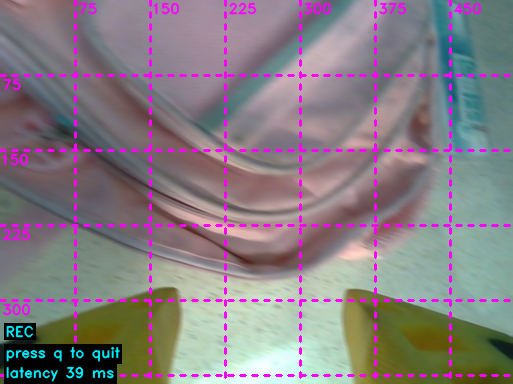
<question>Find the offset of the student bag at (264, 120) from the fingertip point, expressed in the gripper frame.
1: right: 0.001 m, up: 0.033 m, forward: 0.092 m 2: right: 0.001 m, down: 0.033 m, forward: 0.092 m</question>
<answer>1: right: 0.001 m, up: 0.033 m, forward: 0.092 m</answer>
